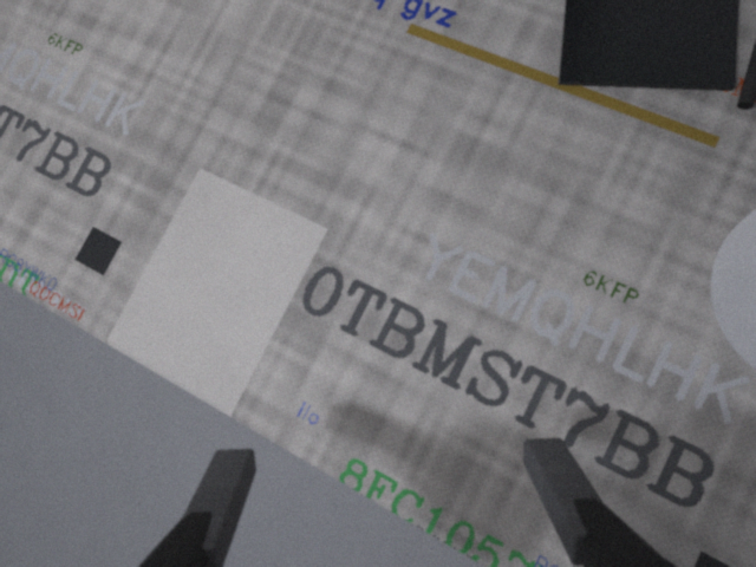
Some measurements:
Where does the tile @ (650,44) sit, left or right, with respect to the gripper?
Right
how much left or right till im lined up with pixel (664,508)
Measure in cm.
Right by 8 centimetres
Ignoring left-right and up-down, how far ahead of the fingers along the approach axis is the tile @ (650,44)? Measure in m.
0.06 metres
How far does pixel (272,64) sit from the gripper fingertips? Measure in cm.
15 centimetres
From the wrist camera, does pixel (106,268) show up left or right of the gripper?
Left
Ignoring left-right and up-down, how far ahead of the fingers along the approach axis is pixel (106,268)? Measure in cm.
7 centimetres
